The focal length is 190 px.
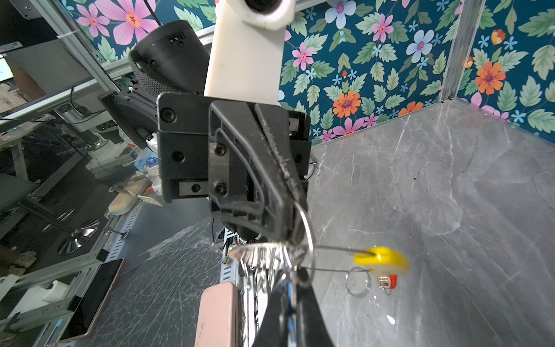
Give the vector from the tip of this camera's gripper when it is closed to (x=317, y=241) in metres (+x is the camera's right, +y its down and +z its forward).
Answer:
(0.062, 0.110, 0.354)

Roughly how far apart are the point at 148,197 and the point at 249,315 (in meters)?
0.511

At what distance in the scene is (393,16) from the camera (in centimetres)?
56.4

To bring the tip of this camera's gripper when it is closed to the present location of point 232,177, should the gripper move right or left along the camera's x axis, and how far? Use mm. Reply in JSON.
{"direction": "left", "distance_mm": 32}

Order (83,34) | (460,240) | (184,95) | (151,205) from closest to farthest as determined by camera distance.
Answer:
(184,95) → (460,240) → (83,34) → (151,205)

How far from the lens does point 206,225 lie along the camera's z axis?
559 millimetres

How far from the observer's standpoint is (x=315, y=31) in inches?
21.75

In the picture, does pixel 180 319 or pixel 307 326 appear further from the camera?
pixel 180 319

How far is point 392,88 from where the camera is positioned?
2.281ft

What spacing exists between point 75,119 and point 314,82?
0.769 meters

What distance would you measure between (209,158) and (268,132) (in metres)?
0.042

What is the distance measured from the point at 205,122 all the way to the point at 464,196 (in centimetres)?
54.5

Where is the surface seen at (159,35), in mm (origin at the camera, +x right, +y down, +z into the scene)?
(-106, -99, 157)

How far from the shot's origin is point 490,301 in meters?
0.308

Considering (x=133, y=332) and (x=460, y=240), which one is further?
(x=133, y=332)

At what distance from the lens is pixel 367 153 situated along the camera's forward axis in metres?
0.603

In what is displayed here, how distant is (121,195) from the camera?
70.5 centimetres

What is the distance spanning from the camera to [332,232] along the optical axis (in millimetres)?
456

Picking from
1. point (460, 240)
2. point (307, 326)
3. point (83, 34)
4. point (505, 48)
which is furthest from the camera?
point (505, 48)

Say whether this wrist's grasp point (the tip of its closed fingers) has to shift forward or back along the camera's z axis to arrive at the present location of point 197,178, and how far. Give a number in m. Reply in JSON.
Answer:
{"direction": "forward", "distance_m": 0.032}

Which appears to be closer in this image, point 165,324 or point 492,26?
point 165,324

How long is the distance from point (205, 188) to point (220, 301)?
0.344 metres

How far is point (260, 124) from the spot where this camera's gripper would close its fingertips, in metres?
0.073

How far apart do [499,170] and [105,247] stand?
3.585 ft

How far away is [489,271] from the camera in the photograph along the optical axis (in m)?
0.333

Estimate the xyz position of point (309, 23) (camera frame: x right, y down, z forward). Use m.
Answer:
(0.049, -0.372, 0.539)

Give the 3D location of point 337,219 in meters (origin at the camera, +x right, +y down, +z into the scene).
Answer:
(0.113, 0.120, 0.474)
